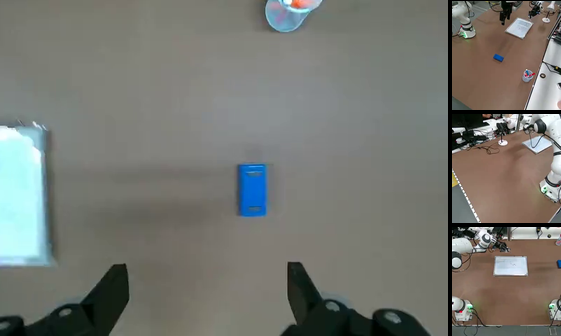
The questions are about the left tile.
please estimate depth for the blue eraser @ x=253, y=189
22.0 inches.
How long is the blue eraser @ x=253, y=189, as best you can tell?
4.3 inches.
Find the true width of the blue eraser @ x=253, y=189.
2.3 inches.
